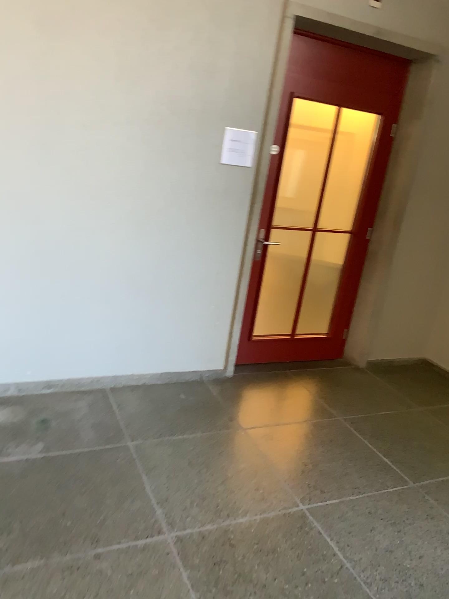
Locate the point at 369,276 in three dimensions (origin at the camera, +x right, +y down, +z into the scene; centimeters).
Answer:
(116, -13, 396)

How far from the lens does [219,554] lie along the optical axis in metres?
2.06

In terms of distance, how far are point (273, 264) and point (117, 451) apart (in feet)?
5.85

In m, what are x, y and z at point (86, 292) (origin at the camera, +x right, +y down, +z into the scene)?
(-0.84, 0.00, 3.03)

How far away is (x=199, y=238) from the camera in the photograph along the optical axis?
322 cm

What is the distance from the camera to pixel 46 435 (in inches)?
105

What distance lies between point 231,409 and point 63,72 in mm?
2187

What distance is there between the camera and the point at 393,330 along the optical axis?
4.24 meters

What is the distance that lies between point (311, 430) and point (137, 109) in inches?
85.5

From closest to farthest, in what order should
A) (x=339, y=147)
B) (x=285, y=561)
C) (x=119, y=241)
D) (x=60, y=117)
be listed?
(x=285, y=561) < (x=60, y=117) < (x=119, y=241) < (x=339, y=147)

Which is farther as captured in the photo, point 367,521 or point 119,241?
point 119,241

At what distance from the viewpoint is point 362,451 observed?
294cm

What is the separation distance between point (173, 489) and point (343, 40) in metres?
2.90

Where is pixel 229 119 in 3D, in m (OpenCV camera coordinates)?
(0.03, -1.06, 3.04)

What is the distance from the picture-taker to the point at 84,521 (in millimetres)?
2125

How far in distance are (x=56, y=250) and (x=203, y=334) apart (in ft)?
3.80

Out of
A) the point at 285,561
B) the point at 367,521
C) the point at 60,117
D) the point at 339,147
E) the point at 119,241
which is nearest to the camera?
the point at 285,561

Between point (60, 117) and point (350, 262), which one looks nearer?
point (60, 117)

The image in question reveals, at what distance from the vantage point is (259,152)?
3180 mm

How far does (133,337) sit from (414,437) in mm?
1918

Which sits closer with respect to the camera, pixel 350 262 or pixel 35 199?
pixel 35 199

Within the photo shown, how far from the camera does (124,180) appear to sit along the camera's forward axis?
2.90 meters

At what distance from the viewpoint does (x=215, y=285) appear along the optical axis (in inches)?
133
